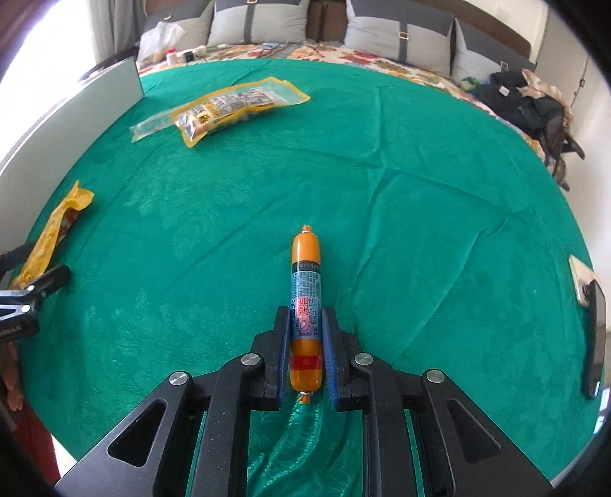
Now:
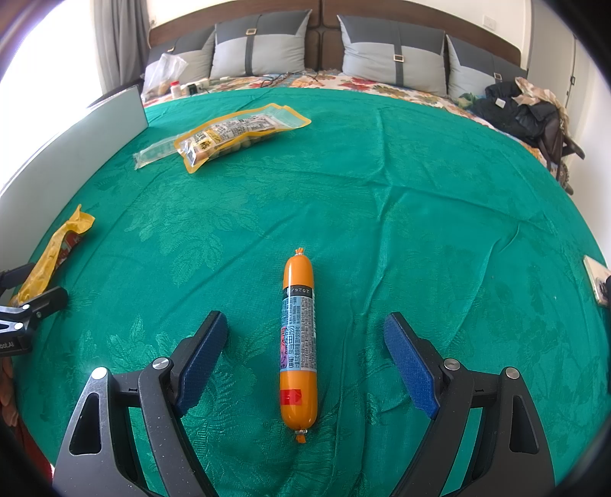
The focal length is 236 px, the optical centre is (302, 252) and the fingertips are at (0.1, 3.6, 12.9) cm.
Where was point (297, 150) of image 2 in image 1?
[295, 127]
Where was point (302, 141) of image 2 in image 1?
[300, 117]
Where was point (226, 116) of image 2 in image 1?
[225, 89]
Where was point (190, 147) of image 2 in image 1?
[188, 120]
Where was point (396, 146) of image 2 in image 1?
[392, 128]
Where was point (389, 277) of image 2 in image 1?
[376, 256]
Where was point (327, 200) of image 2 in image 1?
[322, 179]
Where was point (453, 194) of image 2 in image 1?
[444, 180]
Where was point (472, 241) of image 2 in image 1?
[457, 228]
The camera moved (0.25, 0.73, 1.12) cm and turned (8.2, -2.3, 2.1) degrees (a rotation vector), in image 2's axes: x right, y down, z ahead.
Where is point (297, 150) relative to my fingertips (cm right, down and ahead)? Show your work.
In image 1: (295, 127)
Lens distortion: too large to triangulate
Depth ≈ 23.6 cm
Right of the camera ≈ -0.5 cm
Down from the camera ≈ -10.9 cm
Offset = (right, down, depth) − fingertips = (-0.5, -10.9, 23.6) − (0.1, 3.6, 12.9) = (-0.6, -14.5, 10.7) cm
Between the fingers? no
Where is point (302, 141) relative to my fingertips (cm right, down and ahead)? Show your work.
In image 1: (300, 117)
Lens distortion: too large to triangulate
Depth ≈ 25.0 cm
Right of the camera ≈ 0.0 cm
Down from the camera ≈ -12.7 cm
Offset = (right, down, depth) − fingertips = (0.0, -12.7, 25.0) − (0.1, 3.6, 12.9) = (-0.1, -16.3, 12.1) cm
Between the fingers? no
